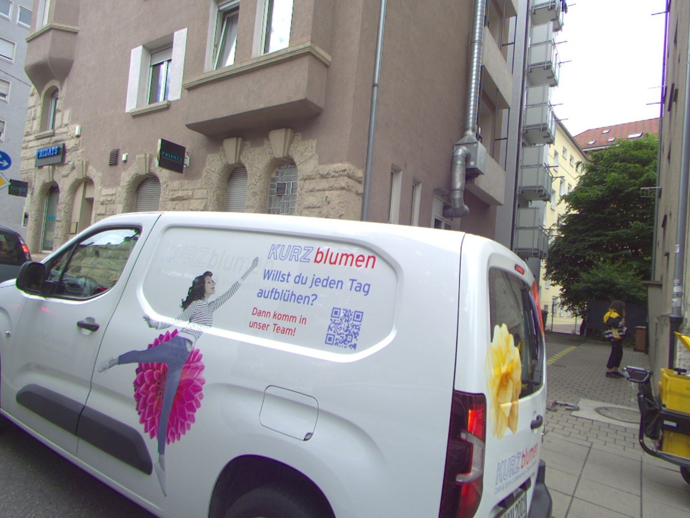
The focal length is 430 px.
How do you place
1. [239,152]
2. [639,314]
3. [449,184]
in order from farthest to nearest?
[639,314]
[449,184]
[239,152]

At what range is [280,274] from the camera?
80.3 inches

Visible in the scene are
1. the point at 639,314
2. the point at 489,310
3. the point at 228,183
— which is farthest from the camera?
the point at 639,314

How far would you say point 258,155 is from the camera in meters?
9.13

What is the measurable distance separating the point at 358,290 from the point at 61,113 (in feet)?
55.4

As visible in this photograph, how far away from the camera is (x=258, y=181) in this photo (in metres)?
9.07

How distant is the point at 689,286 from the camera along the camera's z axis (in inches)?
191

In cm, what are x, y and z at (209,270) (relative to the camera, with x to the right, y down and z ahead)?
(-71, 6, 231)

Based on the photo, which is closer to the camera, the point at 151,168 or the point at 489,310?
the point at 489,310

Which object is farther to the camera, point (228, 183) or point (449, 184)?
point (449, 184)

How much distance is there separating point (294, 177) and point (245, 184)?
151 centimetres

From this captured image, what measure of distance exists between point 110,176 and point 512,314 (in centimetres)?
1349

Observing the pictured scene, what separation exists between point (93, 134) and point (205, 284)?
45.0ft

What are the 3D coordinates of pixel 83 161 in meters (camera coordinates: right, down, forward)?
(-7.96, -2.84, 13.66)

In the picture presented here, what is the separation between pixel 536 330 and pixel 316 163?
6589 millimetres

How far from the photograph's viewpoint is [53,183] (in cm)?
1489

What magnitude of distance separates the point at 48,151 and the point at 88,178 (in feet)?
8.09

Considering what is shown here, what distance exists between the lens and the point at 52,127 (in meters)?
16.0

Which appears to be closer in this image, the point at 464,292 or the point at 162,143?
the point at 464,292

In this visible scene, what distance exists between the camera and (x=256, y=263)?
7.06 ft

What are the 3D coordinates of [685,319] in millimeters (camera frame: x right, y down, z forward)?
(4061, 686, 4788)

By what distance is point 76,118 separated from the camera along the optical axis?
14281 mm

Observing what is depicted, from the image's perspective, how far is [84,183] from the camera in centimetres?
1394
